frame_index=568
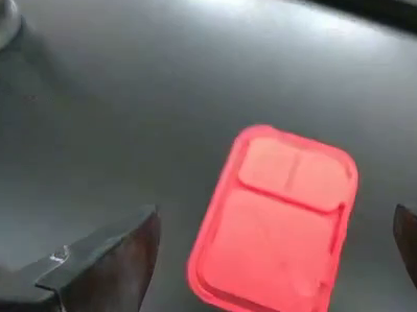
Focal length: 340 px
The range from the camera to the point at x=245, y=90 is 9 in.
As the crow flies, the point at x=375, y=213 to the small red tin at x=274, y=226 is 4 in.
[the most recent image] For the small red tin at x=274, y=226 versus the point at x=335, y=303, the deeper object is the point at x=335, y=303.
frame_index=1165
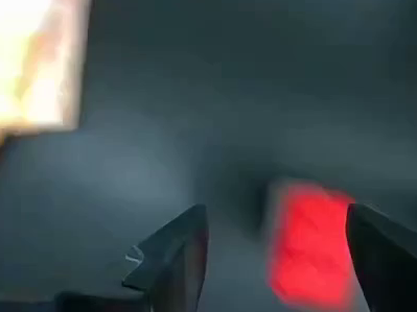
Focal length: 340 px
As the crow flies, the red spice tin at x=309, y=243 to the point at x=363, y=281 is 4 in.
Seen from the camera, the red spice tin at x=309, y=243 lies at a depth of 8 in.
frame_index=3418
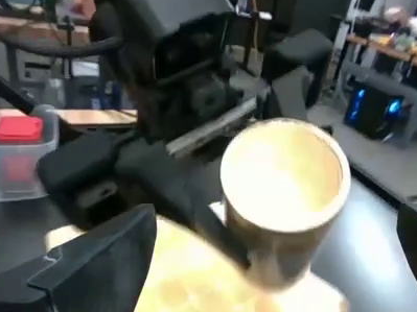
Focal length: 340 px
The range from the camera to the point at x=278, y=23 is 164 in.
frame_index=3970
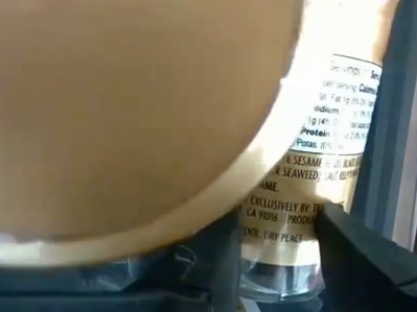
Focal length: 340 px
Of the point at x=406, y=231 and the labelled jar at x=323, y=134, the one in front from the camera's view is the labelled jar at x=323, y=134.
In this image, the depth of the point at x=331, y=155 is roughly 4 in.
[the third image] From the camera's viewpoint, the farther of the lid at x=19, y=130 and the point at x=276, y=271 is the lid at x=19, y=130.
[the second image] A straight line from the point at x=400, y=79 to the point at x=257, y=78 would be 5 in long.
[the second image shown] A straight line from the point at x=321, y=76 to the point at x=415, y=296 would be 9 in long.
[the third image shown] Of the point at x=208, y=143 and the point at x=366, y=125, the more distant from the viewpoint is the point at x=366, y=125.
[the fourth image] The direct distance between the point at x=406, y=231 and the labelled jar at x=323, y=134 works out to 4 in.
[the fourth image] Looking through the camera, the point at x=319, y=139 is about 4 in away.
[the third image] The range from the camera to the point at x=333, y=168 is 6 in.
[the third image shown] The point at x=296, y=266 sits 7 in from the camera.
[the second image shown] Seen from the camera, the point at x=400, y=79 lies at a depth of 10 in.
